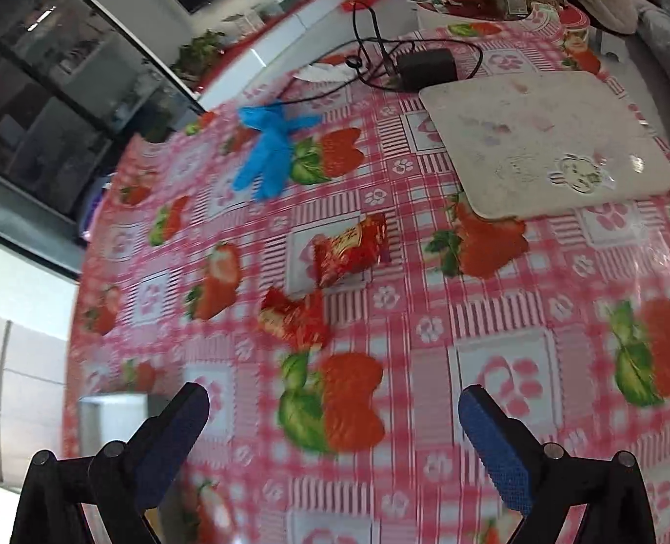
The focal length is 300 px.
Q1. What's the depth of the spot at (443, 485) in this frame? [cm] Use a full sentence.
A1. The spot at (443, 485) sits 14.6 cm from the camera.

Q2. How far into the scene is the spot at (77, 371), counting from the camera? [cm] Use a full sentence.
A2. From the lens, the spot at (77, 371) is about 31.0 cm away.

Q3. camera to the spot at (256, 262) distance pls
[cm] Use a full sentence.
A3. The distance from the camera to the spot at (256, 262) is 27.7 cm.

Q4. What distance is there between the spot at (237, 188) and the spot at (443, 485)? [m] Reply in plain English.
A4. Straight-line distance, the spot at (237, 188) to the spot at (443, 485): 0.347 m.

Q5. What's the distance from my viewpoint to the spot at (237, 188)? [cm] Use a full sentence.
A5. From the viewpoint of this photo, the spot at (237, 188) is 32.9 cm away.

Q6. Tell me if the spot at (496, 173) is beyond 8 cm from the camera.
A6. yes

